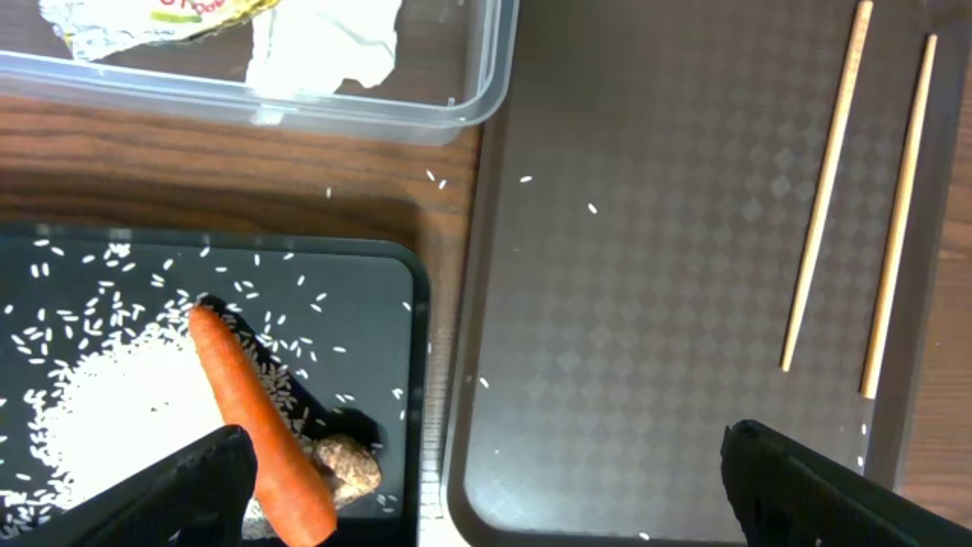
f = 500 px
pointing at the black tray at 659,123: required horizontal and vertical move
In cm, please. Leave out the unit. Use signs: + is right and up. 10.5, 2.2
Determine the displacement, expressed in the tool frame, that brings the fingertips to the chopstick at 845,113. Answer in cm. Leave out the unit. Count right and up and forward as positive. 23.2, 2.6, 26.2
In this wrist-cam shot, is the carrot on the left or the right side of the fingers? left
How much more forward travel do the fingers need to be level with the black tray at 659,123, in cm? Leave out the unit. 24.3
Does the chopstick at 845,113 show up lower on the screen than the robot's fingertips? no
